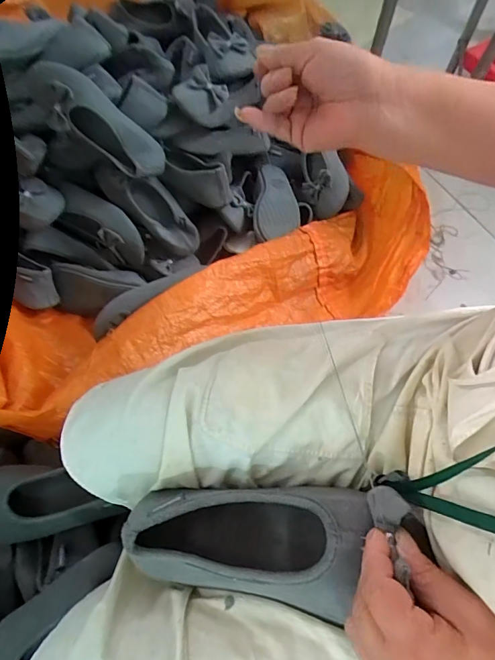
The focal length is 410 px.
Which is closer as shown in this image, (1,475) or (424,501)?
(424,501)

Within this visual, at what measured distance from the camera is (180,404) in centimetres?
34.7

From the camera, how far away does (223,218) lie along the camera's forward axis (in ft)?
2.730

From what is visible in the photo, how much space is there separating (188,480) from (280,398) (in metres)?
0.106

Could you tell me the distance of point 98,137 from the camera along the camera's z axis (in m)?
0.733

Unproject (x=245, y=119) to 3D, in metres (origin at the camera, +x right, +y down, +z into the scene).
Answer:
(-0.001, -0.178, 0.349)

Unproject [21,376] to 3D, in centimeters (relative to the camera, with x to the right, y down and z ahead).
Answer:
(-33.7, 7.0, 61.5)

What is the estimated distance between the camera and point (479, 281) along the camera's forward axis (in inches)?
36.70

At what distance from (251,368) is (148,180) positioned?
0.579m

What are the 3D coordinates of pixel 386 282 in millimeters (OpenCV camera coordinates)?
(271, -92, 802)

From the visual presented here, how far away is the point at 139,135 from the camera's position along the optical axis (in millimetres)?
742

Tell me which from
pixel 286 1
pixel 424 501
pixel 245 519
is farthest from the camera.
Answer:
pixel 286 1

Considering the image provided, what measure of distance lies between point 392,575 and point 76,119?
2.585 ft

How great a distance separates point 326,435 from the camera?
34.8 cm

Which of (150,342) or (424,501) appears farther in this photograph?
(150,342)

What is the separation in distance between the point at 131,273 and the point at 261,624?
2.074 ft

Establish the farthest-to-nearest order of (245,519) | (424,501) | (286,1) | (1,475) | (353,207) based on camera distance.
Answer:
(286,1) > (353,207) > (1,475) > (245,519) > (424,501)

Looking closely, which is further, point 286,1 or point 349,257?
point 286,1

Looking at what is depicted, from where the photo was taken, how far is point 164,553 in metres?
0.305

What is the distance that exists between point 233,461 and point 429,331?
0.740 feet

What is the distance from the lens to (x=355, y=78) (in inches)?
12.22

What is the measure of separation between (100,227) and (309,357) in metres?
0.576

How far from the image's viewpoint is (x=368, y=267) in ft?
2.841
